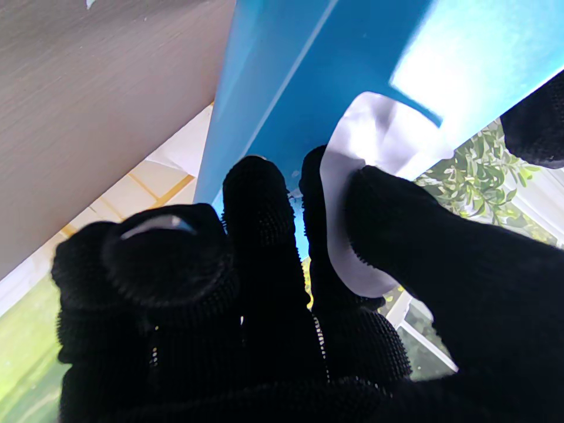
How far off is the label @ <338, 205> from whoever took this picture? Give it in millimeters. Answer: About 96 mm.
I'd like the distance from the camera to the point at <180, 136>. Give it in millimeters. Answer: About 503 mm.
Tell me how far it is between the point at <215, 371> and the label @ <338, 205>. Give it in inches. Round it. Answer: About 2 in.
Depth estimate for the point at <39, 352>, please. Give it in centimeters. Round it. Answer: About 39 cm.
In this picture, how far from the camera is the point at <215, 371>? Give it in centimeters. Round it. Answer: About 7 cm.
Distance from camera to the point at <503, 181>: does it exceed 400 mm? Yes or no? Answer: Yes.
